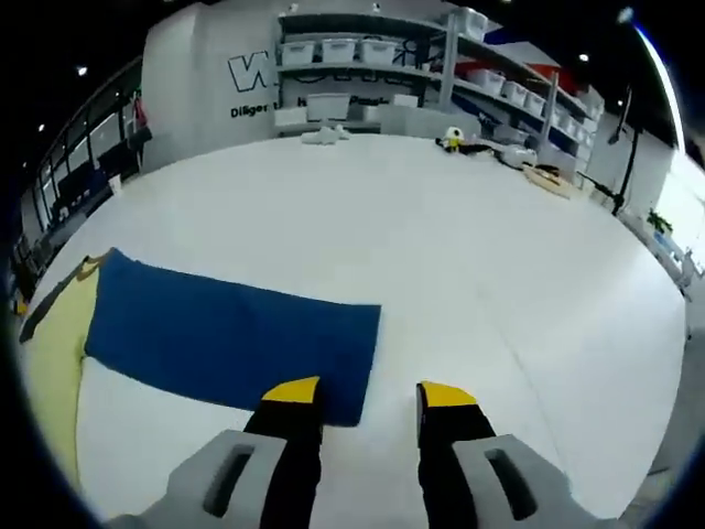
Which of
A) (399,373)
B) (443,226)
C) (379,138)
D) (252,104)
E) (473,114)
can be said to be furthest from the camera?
(473,114)

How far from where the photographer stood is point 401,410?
12.2 centimetres

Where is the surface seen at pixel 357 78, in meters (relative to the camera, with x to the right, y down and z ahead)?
(-0.087, -2.090, 1.818)

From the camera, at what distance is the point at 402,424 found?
11.5 cm

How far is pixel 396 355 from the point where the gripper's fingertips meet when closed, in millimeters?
25

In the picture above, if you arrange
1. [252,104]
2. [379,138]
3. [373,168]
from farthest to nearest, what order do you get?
[252,104]
[379,138]
[373,168]

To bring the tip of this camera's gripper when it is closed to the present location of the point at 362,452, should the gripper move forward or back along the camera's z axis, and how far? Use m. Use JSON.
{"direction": "back", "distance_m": 0.026}

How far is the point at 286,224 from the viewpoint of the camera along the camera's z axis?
0.271 meters

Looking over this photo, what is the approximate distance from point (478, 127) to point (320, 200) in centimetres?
115.2

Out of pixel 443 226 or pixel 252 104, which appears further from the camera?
pixel 252 104

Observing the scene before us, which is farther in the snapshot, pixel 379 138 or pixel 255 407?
pixel 379 138

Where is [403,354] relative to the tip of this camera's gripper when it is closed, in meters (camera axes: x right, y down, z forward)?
(0.015, -0.002, 0.024)

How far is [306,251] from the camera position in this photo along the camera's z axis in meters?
0.230

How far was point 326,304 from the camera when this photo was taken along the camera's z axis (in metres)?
0.179

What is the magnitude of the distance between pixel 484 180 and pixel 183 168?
3.169 ft

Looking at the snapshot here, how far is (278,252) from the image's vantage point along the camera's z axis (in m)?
0.227

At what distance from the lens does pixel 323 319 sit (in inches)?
6.63

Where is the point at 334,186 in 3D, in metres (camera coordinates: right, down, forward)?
(-0.052, -0.148, 0.366)

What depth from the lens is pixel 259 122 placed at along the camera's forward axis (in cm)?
192.5

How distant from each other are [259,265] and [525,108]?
3.098m

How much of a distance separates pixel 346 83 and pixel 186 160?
200.3 cm

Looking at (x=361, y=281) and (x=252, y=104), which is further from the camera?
(x=252, y=104)

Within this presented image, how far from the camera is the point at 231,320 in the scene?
16.1 centimetres

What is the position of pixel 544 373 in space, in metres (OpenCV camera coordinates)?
(0.142, 0.077, 0.133)

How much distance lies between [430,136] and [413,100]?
1.142 m

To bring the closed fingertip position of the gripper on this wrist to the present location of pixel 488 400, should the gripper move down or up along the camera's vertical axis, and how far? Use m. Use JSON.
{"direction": "down", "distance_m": 0.027}

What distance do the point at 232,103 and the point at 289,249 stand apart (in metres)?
2.680
